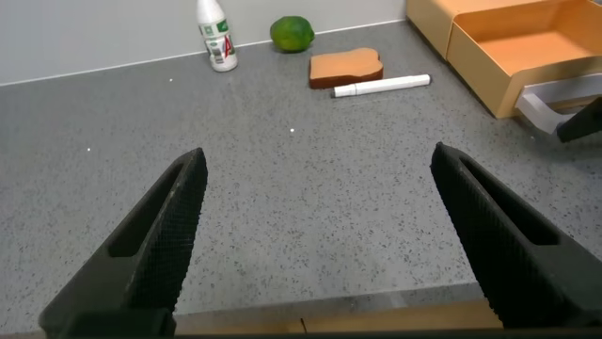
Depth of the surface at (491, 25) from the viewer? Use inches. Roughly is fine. 18 inches
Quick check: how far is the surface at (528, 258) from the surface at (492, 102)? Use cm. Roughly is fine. 37 centimeters
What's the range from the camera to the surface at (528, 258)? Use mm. 70 millimeters
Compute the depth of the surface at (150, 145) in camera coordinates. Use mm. 445 millimeters
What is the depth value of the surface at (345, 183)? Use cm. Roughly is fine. 34 centimeters
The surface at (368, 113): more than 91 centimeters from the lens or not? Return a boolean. false
